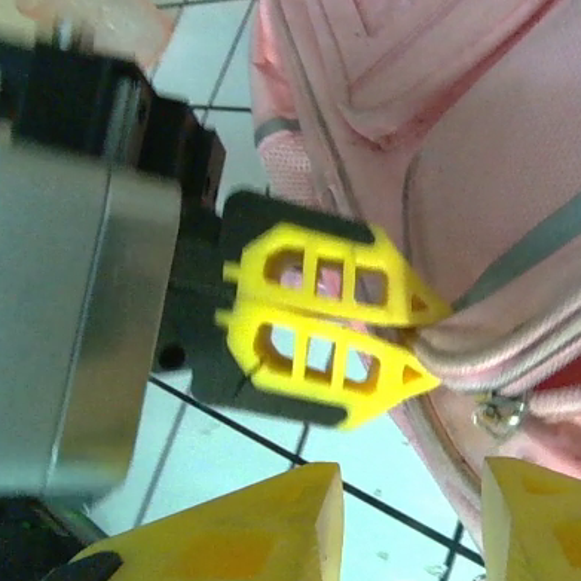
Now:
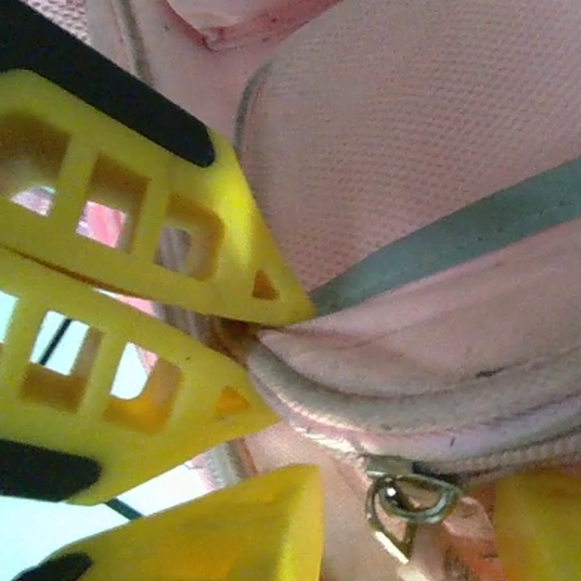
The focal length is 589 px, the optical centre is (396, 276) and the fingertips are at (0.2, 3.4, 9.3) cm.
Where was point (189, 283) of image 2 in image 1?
[375, 309]
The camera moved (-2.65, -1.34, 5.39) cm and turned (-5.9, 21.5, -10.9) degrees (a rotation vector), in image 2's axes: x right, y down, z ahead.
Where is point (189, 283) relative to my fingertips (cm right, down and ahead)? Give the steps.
In image 1: (375, 309)
Lens distortion: small
With the camera's turn undone = (375, 309) rotated by (5.9, -21.5, 10.9) degrees = (140, 221)
Parallax in y = 221 − 283 = -62 px
Pixels from centre = 221 − 276 = -55 px
Depth = (focal length × move down − pixels from centre × move ahead) / parallax = (589 × (-1.34) − (-55) × 5.39) / (-62) = (-789.26 − (-296.45)) / (-62) = -492.81 / (-62) = 7.9 cm
Right of the camera = (x − centre x) × depth / focal length = (189 − 396) × 7.9 / 589 = -2.8 cm
Down from the camera = (y − centre y) × depth / focal length = (283 − 276) × 7.9 / 589 = 0.1 cm
From the fingertips = (right, down, depth) − fingertips = (-2.8, 0.1, 7.9) − (0.2, 3.4, 9.3) = (-3.0, -3.3, -1.4) cm
Is that point where the fingertips would close? no
